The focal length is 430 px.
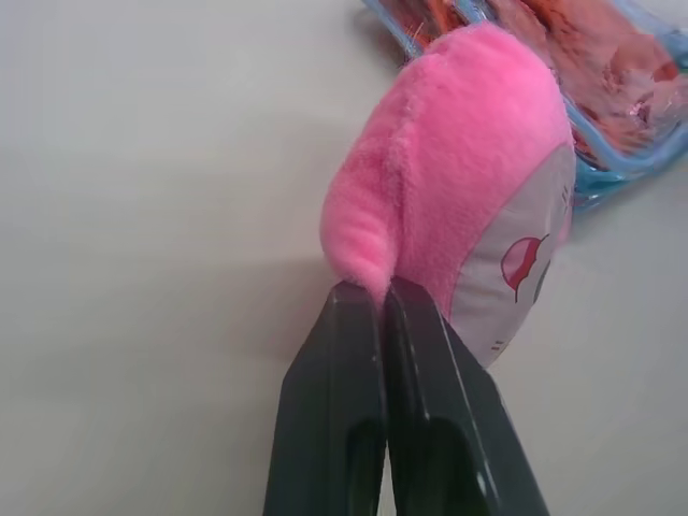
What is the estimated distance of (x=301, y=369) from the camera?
0.065 metres

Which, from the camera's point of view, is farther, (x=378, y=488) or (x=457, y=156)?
(x=457, y=156)

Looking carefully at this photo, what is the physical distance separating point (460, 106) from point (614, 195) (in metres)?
0.130

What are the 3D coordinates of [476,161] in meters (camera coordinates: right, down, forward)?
(0.028, -0.021, 0.089)

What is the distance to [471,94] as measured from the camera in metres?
0.090

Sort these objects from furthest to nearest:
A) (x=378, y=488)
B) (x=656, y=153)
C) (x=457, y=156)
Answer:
(x=656, y=153), (x=457, y=156), (x=378, y=488)

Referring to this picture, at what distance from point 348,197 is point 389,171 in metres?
0.010

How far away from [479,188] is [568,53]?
0.169 meters

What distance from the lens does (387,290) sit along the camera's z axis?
8.3 cm

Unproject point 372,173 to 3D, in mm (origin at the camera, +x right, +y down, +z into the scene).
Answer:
(6, -18, 91)

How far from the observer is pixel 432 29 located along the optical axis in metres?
0.192

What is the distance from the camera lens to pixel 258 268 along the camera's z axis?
0.126 meters

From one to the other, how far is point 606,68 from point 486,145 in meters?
0.173

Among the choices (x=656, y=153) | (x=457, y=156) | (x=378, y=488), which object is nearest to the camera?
(x=378, y=488)

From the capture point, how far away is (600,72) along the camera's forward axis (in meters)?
0.208

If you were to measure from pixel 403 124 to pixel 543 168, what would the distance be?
33 millimetres

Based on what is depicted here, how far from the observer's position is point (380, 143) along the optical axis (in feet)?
0.302

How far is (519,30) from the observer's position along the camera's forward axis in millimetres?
203

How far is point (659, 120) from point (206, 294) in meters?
0.222

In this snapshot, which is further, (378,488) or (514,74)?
(514,74)

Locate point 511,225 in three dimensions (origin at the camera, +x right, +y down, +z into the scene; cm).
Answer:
(3.8, -0.8, 9.5)

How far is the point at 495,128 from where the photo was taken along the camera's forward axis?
0.089 metres

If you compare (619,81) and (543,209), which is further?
(619,81)
